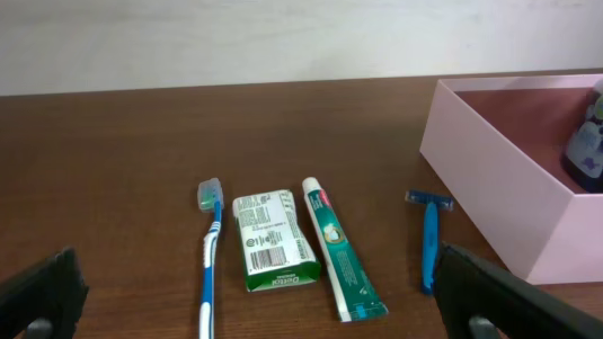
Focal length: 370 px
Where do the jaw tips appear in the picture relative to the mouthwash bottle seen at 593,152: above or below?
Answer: below
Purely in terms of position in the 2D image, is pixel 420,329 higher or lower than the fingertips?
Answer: lower
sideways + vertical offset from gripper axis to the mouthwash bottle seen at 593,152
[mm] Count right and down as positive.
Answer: [332, 100]
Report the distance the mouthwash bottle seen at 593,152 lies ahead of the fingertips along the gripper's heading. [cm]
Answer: 24.9
